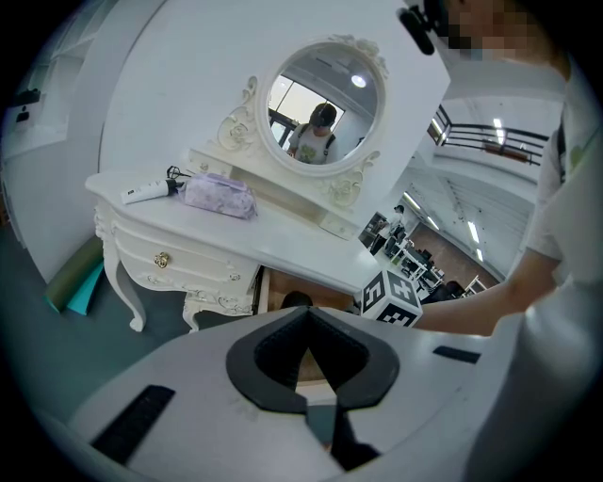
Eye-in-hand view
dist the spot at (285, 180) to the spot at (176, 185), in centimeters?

~41.0 cm

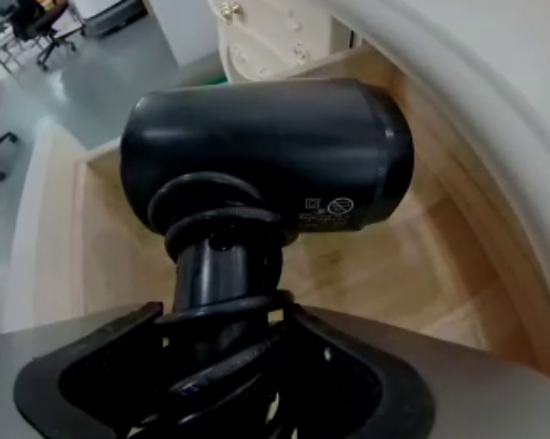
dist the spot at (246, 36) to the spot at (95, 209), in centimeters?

~31.6 cm

